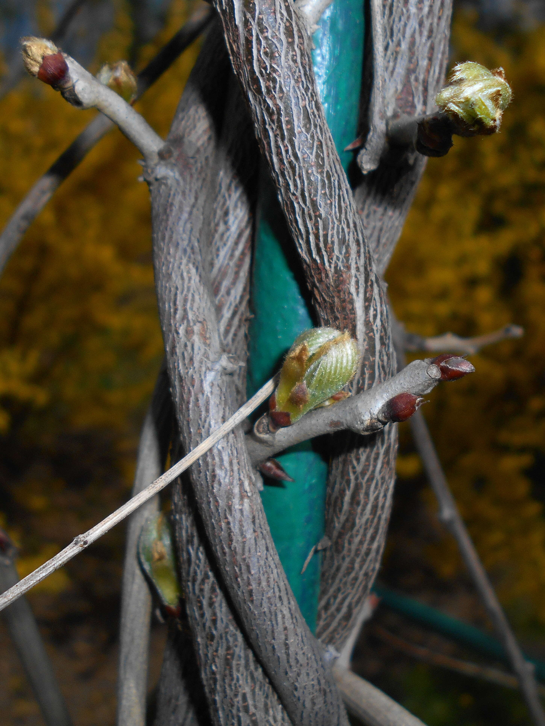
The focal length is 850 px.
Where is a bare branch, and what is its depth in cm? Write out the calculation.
Pixel: (349, 411)
Opposite edges: (248, 452), (471, 365)
Size in pixels = sqrt((471 - 248)^2 + (452 - 365)^2) = 239 px
Real size: about 3.8 cm
Distance from the camera = focal length * real size / size in pixels = 850 * 3.8 / 239 = 13.5 cm
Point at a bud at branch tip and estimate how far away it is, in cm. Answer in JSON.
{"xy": [43, 60], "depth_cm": 14.2}
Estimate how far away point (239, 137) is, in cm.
17.1
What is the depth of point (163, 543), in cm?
17.3
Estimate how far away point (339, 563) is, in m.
0.174
